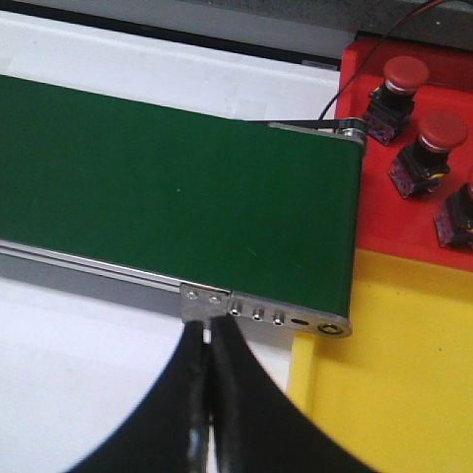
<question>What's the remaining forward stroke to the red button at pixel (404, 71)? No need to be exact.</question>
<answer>34 cm</answer>
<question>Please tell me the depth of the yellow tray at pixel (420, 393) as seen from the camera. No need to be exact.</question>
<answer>35 cm</answer>
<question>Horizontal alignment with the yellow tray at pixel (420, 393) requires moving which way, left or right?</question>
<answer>right</answer>
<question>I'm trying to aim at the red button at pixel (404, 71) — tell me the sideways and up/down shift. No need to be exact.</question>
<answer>right 16 cm, up 5 cm</answer>
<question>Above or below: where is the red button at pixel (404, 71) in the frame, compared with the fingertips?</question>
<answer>above</answer>
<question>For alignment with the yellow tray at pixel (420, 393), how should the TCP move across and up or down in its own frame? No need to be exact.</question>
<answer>right 15 cm, down 16 cm</answer>
